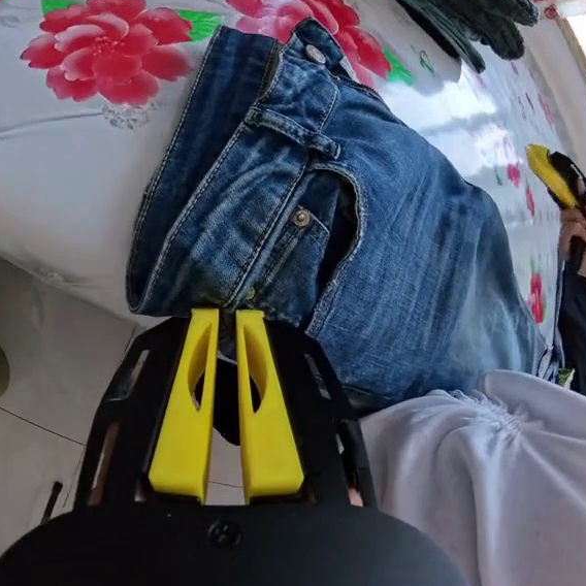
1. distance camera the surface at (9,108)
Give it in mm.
Looking through the camera, the surface at (9,108) is about 108 millimeters away.
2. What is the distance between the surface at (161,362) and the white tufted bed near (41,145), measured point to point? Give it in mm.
The surface at (161,362) and the white tufted bed near (41,145) sit about 171 millimeters from each other.
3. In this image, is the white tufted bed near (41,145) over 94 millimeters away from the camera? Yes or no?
Yes.
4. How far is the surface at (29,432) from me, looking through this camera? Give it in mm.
The estimated depth of the surface at (29,432) from the camera is 659 millimeters.
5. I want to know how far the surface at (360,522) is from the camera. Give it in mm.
The distance between the lens and the surface at (360,522) is 48 millimeters.
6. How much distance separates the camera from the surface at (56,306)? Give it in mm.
The surface at (56,306) lies at roughly 754 millimeters from the camera.
